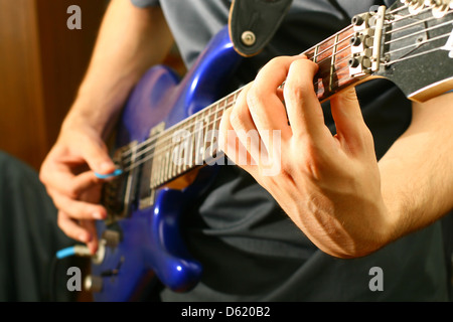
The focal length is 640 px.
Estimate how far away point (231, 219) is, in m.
1.01
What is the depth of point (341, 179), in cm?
74.3
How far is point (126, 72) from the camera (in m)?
1.28
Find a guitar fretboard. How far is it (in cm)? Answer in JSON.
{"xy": [207, 121], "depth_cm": 90.9}
